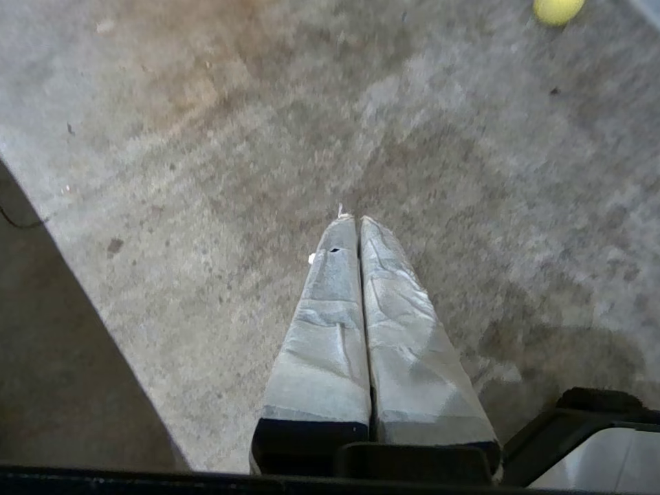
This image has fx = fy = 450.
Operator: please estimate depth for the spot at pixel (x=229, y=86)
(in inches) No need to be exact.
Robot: 26 inches
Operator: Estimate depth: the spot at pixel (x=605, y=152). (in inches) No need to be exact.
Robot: 26 inches
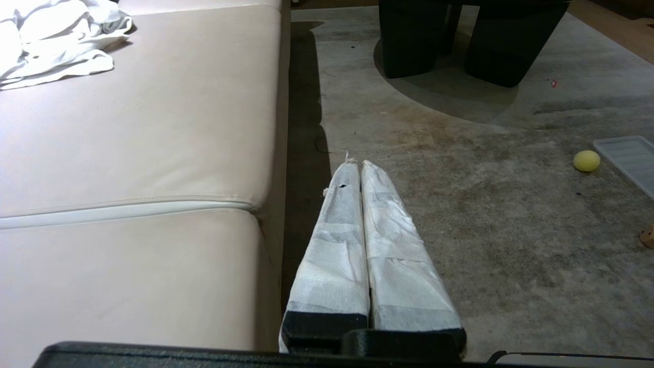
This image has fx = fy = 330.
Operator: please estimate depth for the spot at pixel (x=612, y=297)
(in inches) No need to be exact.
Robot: 30 inches
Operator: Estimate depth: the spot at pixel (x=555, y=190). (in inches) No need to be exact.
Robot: 38 inches
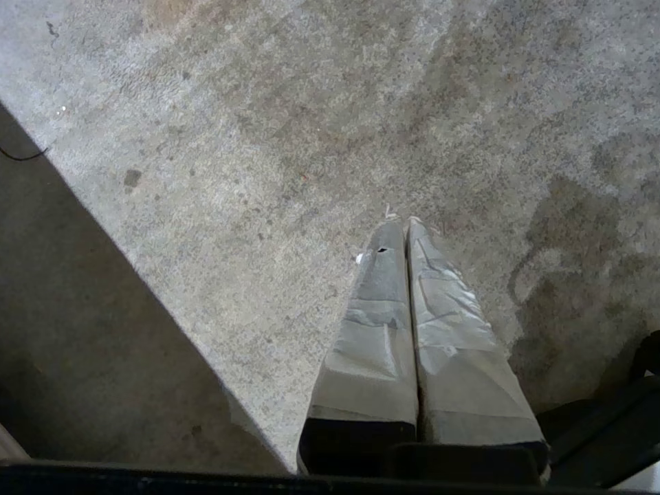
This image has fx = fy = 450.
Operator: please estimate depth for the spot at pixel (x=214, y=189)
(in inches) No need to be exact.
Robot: 21 inches
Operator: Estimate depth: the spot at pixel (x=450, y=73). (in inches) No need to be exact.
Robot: 19 inches
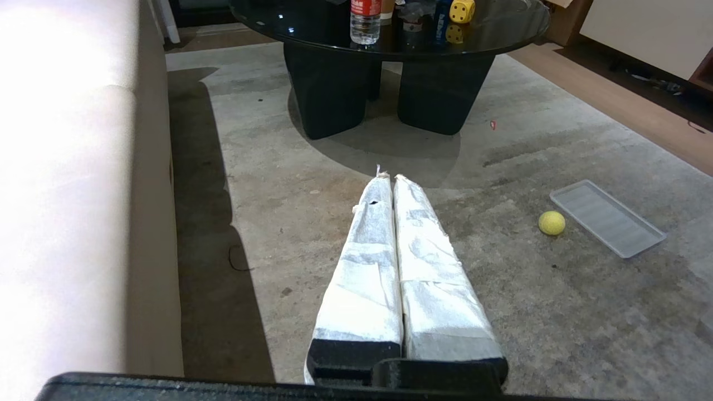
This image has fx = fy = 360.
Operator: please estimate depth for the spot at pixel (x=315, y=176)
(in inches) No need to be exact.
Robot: 44 inches
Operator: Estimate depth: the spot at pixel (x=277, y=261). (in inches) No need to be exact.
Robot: 35 inches
